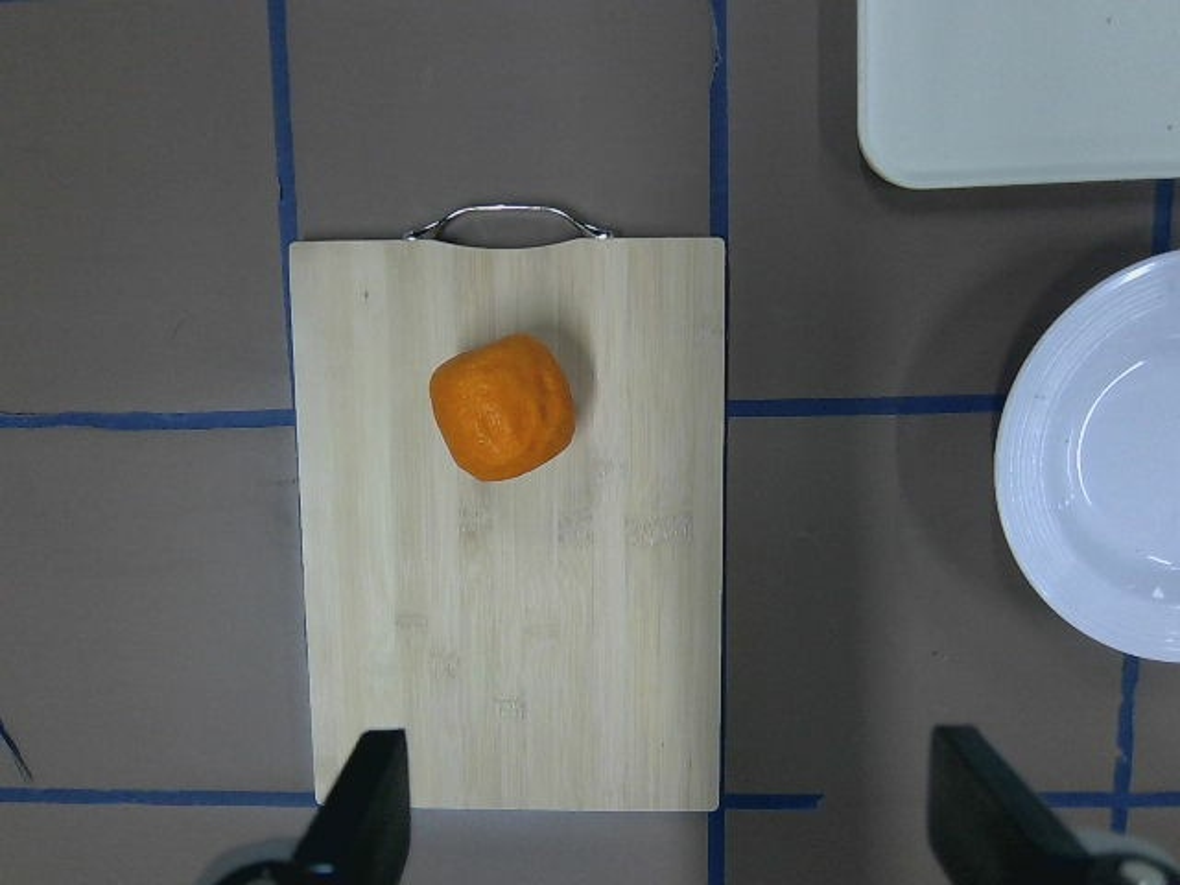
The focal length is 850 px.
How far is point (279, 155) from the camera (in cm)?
47.2
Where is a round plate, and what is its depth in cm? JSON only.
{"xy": [1088, 447], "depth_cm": 46.2}
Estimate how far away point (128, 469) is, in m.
0.499
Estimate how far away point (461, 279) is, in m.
0.470
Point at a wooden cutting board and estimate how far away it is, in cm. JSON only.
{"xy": [526, 622], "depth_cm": 49.2}
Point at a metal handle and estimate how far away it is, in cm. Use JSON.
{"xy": [432, 231], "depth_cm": 47.2}
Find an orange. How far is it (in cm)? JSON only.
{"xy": [502, 397], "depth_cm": 41.8}
